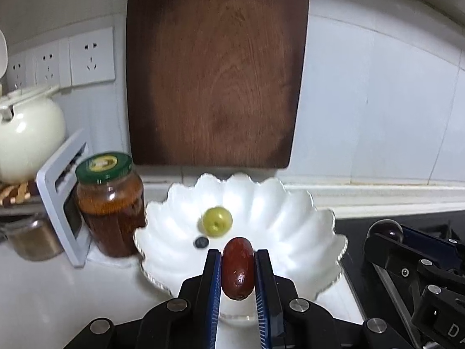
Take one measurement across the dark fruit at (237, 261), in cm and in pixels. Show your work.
Actual size ≈ 3.2 cm
Edges: (237, 237), (237, 300)
Size in pixels = 300 - 237 = 63 px
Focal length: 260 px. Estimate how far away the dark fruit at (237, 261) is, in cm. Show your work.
Depth = focal length * actual size / size in pixels = 260 * 3.2 / 63 = 13.2 cm
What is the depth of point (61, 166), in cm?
28.0
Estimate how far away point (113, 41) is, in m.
0.317
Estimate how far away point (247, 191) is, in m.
0.453
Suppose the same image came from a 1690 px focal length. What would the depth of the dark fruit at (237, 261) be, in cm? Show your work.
Depth = focal length * actual size / size in pixels = 1690 * 3.2 / 63 = 85.8 cm
